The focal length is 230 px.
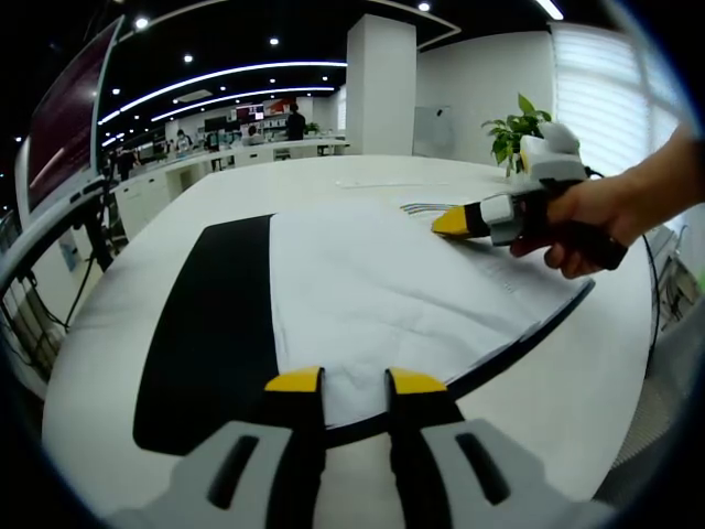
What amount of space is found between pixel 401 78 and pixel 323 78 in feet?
15.293

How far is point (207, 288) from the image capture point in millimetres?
184

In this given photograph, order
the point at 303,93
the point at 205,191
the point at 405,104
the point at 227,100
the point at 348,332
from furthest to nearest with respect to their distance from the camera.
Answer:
1. the point at 303,93
2. the point at 227,100
3. the point at 405,104
4. the point at 205,191
5. the point at 348,332

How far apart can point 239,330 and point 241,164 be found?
227.1cm

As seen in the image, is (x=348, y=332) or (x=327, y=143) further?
(x=327, y=143)

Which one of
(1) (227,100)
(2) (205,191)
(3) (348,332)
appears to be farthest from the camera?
(1) (227,100)

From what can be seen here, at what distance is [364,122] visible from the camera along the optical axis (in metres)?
2.381

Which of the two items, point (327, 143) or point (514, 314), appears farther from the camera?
point (327, 143)

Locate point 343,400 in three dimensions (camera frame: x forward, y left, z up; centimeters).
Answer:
(10.4, 0.6, -7.0)

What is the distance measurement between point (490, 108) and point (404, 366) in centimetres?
317.5

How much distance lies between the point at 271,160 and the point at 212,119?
403.5 cm

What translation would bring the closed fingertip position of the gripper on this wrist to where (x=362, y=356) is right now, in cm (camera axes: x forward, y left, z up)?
(1.3, -0.1, 0.4)

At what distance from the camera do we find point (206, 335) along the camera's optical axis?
13.9 centimetres

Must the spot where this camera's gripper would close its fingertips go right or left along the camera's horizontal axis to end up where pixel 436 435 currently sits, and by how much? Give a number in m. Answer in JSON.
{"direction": "right", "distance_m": 0.022}

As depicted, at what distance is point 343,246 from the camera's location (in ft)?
0.787

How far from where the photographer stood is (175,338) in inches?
5.16

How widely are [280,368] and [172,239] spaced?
30.1 centimetres

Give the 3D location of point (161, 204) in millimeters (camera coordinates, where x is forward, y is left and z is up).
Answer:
(1672, 1956, 601)

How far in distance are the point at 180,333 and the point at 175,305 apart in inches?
1.52

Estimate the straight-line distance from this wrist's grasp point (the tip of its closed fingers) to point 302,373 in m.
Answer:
0.034

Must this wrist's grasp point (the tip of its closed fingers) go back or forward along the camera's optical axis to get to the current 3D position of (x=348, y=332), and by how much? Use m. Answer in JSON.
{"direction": "forward", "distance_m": 0.029}

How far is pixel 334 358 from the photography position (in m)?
0.127

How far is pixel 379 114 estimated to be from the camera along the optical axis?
237.5 centimetres

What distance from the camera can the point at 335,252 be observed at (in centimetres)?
23.0

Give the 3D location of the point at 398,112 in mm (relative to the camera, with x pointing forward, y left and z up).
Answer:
(2440, -542, 1902)

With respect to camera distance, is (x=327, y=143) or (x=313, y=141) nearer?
(x=327, y=143)

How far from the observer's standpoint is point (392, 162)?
33.18 inches
